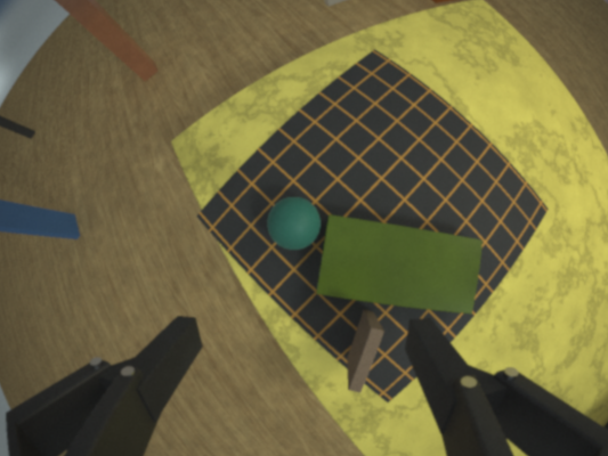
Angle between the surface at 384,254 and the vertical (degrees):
90
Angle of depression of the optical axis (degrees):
79
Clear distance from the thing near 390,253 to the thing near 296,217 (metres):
0.008
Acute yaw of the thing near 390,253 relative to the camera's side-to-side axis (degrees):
9
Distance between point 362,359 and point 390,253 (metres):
0.111
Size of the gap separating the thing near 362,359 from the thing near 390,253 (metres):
0.014
